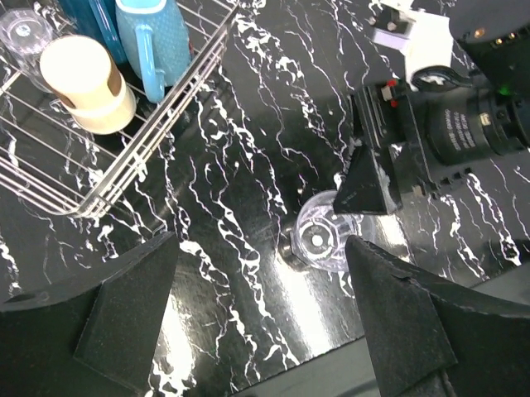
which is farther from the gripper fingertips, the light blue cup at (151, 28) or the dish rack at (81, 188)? the dish rack
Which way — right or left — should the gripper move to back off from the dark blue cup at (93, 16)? right
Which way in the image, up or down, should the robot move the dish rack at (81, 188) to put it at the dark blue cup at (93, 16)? up
